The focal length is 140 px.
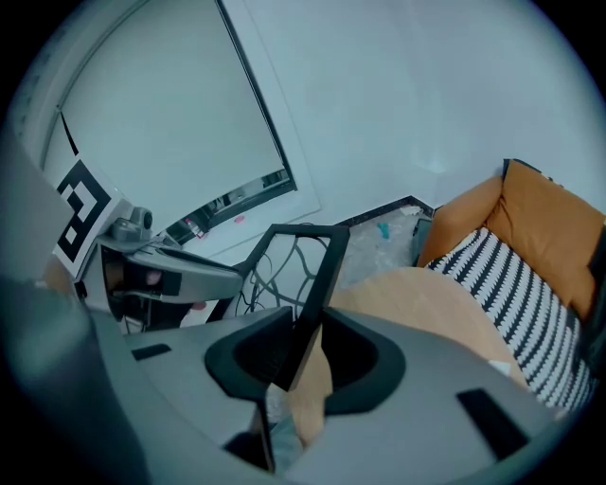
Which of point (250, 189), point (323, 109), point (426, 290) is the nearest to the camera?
point (426, 290)

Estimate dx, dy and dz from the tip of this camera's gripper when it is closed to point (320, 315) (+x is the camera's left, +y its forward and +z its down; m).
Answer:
(-0.019, 0.004, 0.011)

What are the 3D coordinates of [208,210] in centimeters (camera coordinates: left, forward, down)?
(94.8, 121.9, -28.0)

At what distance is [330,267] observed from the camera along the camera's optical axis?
0.416 ft

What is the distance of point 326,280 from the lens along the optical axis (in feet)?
0.40

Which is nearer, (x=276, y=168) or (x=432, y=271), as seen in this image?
(x=432, y=271)

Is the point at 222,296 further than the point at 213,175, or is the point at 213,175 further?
the point at 213,175

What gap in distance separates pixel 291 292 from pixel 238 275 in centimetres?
5.6

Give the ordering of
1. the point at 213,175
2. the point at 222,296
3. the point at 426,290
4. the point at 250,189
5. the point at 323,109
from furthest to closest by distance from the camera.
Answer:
the point at 250,189
the point at 213,175
the point at 323,109
the point at 426,290
the point at 222,296

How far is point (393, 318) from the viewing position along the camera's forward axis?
27.7 centimetres

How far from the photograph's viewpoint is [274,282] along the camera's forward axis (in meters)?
0.14

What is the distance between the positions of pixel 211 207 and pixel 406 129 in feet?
5.83

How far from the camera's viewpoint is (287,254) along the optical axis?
149 millimetres

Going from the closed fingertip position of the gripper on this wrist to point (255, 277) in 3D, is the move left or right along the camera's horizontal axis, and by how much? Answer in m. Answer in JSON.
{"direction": "left", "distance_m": 0.047}

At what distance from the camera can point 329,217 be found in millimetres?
1095

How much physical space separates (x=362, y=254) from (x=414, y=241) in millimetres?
380

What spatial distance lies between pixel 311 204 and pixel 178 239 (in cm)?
143.3

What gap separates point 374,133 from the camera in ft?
2.46

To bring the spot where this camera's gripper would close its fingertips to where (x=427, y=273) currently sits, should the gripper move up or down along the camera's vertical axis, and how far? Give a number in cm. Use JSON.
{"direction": "down", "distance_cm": 3.9}

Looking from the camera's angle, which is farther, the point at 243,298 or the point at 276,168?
the point at 276,168

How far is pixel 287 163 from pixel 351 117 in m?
0.51

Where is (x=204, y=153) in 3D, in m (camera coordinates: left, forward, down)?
(0.694, 0.762, -0.583)

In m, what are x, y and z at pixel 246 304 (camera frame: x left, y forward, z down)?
(0.059, 0.129, 0.065)

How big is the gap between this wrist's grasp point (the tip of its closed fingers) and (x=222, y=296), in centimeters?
7.2

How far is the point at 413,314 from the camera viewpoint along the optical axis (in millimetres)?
263

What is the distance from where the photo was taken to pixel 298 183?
0.88m

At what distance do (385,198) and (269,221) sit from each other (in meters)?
0.96
